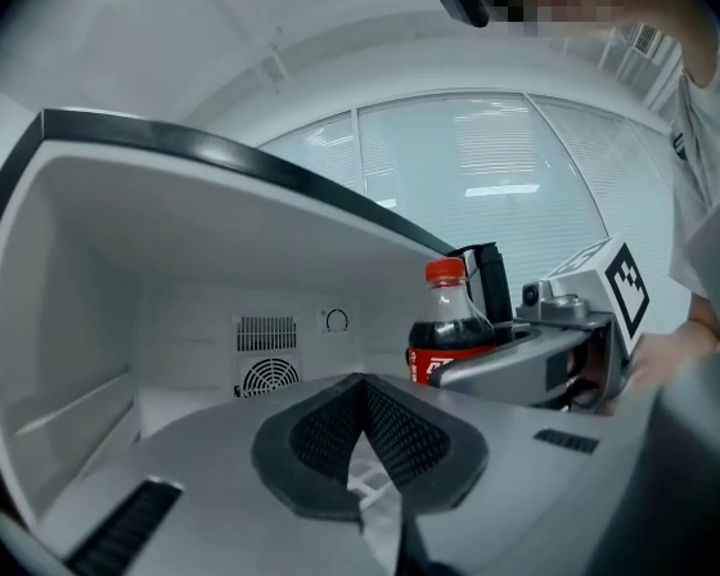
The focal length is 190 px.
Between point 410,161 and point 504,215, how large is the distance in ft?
1.469

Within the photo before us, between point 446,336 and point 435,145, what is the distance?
95.8cm

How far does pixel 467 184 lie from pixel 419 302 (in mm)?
664

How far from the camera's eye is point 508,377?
0.248 feet

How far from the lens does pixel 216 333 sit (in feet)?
0.678

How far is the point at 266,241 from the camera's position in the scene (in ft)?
0.427

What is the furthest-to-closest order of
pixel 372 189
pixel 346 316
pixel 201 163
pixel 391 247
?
1. pixel 372 189
2. pixel 346 316
3. pixel 391 247
4. pixel 201 163

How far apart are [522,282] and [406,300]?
54.2 cm

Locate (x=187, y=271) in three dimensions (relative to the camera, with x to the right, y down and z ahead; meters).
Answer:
(-0.184, -0.016, 0.167)

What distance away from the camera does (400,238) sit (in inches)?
6.09

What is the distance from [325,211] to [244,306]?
7.81 inches

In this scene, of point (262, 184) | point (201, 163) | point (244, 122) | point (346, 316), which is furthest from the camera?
point (244, 122)

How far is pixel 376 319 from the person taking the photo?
34.5 centimetres

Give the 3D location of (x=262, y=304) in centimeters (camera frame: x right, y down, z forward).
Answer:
(-13.6, 2.3, 25.7)

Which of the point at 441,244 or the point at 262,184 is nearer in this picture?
the point at 262,184

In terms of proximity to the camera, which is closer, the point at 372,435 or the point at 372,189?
the point at 372,435

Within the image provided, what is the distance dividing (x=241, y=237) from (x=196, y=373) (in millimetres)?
185

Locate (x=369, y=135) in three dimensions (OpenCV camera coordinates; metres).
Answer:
(0.045, -0.760, 0.818)

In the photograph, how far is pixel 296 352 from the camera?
27.6 centimetres

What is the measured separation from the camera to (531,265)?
552mm

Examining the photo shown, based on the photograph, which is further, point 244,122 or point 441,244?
point 244,122

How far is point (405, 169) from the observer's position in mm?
736

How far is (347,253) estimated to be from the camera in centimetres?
16.6
